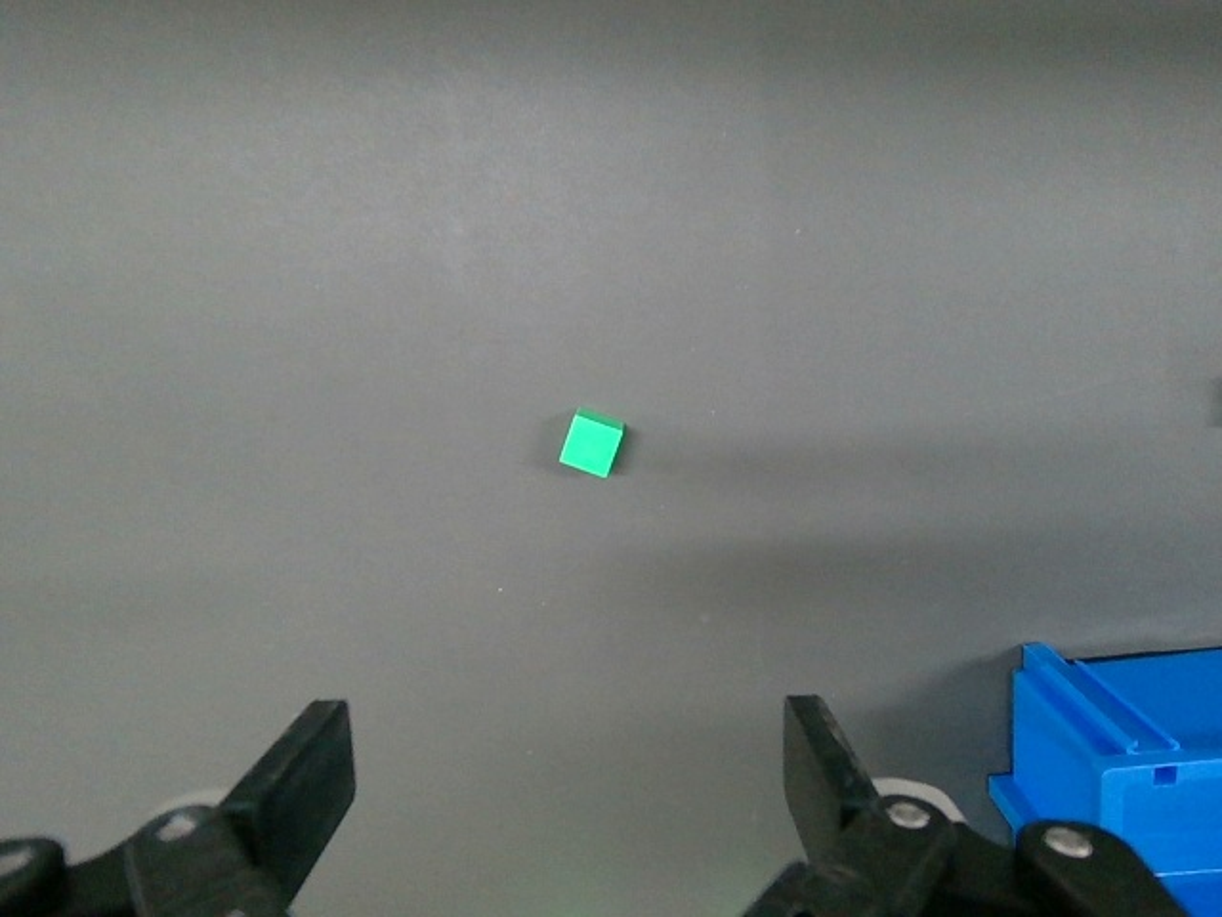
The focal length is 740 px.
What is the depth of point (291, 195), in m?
0.51
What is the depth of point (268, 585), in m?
0.58
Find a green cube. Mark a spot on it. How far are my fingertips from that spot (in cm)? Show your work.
Where the fingertips would meet: at (570, 746), depth ≈ 16.4 cm
Green cube: at (592, 444), depth ≈ 51.0 cm
Forward = object depth - fingertip depth = 51.0 - 16.4 = 34.6 cm
Right of the fingertips ≈ -0.6 cm
Down from the fingertips ≈ -7.8 cm
Straight-line distance = sqrt(forward^2 + right^2 + down^2) = sqrt(34.6^2 + (-0.6)^2 + (-7.8)^2) = 35.5 cm
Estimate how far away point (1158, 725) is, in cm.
48.0
